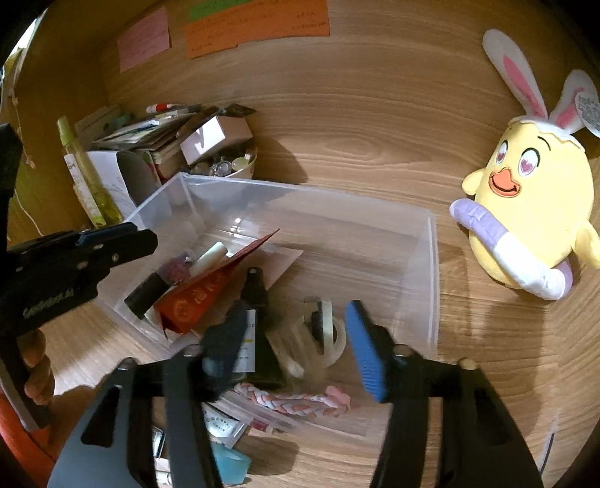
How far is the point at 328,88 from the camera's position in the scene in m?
0.227

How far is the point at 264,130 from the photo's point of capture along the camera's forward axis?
29.2 cm

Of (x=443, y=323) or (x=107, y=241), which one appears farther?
(x=443, y=323)

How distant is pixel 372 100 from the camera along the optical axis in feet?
0.723

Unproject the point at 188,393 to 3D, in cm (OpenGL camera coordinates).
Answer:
(-3.1, -4.1, -5.1)

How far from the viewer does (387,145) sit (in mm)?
256

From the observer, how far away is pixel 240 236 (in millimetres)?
255

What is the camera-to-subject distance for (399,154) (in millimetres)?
257

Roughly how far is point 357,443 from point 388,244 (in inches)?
6.30

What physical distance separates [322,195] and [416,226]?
7.9 cm

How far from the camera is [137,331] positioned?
0.589ft

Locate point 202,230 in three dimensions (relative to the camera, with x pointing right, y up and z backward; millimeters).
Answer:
(-114, 23, -268)

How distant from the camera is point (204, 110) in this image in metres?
0.240

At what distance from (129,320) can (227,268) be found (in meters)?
0.132

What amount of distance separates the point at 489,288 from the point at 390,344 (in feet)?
0.642

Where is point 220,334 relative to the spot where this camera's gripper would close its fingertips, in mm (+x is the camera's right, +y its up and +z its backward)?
(-30, 3, 47)

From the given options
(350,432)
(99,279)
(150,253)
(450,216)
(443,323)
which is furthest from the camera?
(450,216)

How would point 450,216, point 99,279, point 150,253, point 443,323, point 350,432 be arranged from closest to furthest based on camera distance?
1. point 99,279
2. point 350,432
3. point 150,253
4. point 443,323
5. point 450,216

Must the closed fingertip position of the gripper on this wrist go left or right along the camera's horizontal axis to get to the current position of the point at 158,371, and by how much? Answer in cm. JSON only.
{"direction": "left", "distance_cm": 5.1}

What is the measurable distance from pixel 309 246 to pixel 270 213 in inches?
1.99

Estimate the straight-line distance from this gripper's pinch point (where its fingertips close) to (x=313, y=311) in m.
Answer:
0.013

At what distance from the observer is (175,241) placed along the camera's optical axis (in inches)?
9.29

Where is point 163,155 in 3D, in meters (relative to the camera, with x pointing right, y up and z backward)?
(-0.173, 0.122, -0.249)

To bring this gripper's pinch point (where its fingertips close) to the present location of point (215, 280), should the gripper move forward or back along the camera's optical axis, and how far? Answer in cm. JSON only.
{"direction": "forward", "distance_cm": 3.3}

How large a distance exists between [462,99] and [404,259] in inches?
8.14

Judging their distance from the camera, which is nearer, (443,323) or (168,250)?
(443,323)

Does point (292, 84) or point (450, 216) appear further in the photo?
point (450, 216)
